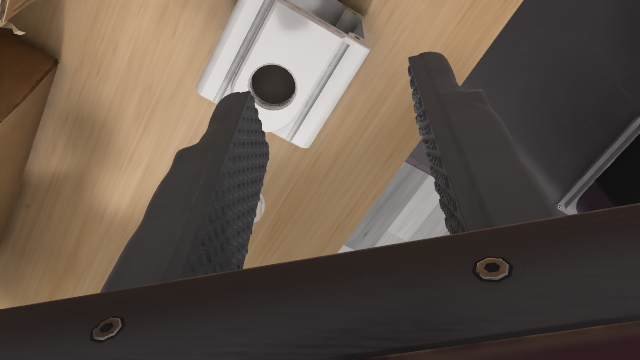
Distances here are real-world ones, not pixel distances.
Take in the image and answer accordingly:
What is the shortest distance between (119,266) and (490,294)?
72 millimetres

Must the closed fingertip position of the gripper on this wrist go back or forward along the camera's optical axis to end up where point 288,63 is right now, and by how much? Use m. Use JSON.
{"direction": "forward", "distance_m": 0.051}

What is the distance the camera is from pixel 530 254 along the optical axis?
0.225ft

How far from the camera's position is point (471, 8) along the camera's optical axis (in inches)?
11.13

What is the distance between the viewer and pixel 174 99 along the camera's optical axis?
31.1 centimetres

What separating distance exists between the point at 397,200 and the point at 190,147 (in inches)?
42.35

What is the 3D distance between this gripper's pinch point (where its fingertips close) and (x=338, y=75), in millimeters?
61

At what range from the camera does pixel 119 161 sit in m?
0.331

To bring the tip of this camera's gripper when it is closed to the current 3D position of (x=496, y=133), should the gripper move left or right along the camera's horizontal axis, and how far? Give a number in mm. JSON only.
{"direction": "right", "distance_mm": 32}

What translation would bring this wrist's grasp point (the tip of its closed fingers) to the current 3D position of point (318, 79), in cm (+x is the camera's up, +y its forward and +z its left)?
(1.9, 5.5, 0.6)

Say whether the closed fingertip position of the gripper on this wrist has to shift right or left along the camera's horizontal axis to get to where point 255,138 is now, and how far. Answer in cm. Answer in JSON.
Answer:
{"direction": "left", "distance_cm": 2.5}

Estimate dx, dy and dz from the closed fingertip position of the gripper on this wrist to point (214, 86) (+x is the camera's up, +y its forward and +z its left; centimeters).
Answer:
(1.7, 6.1, 5.1)

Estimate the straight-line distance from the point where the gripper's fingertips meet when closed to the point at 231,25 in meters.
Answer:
0.075

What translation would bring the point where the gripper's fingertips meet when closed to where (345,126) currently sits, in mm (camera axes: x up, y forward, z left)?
(6, 132, -9)

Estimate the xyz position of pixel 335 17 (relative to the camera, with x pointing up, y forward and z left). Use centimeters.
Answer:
(8.2, 28.3, -0.8)

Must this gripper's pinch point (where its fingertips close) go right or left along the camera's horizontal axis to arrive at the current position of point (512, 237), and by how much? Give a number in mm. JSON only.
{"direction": "right", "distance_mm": 20}

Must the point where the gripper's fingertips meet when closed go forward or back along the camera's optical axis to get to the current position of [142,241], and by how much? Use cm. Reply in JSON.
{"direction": "back", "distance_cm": 7.1}

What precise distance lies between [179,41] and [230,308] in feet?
0.810

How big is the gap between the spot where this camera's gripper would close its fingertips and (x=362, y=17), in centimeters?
11.4

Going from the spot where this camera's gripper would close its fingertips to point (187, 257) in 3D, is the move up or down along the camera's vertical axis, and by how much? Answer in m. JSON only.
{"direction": "down", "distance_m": 0.039}
